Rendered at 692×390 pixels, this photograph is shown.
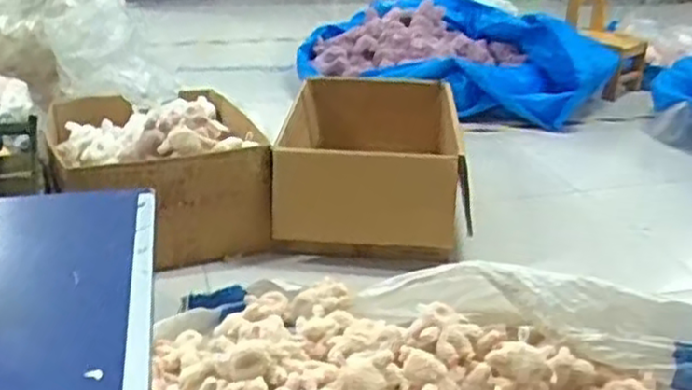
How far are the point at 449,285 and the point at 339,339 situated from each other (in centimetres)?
25.0

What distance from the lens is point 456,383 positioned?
4.048 ft

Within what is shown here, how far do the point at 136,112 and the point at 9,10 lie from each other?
427mm

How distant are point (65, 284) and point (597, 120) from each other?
97.51 inches

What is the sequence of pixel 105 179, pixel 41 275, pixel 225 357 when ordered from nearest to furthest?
pixel 41 275 → pixel 225 357 → pixel 105 179

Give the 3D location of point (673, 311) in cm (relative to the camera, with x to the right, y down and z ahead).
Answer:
(58.0, 20.5, 130.2)

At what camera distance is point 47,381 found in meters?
0.577

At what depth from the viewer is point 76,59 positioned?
6.376 ft

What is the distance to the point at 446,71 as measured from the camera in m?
2.673

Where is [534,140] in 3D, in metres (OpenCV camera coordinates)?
(0.665, -0.192, 2.591)

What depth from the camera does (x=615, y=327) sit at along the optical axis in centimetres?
128.7

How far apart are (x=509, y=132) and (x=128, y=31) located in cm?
138.6

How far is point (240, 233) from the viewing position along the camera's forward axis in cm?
178.4

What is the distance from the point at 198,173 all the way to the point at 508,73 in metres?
1.506

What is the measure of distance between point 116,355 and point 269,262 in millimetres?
1237

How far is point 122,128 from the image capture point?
1.963m

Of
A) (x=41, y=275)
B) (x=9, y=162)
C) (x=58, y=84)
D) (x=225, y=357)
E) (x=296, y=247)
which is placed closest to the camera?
(x=41, y=275)

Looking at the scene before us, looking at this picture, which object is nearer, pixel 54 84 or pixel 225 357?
pixel 225 357

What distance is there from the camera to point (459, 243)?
191.9 cm

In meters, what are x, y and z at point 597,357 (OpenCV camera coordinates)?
(0.432, 0.280, 1.267)

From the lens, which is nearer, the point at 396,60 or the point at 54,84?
the point at 54,84

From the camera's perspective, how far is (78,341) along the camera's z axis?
62.5 cm

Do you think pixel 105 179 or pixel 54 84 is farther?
pixel 54 84
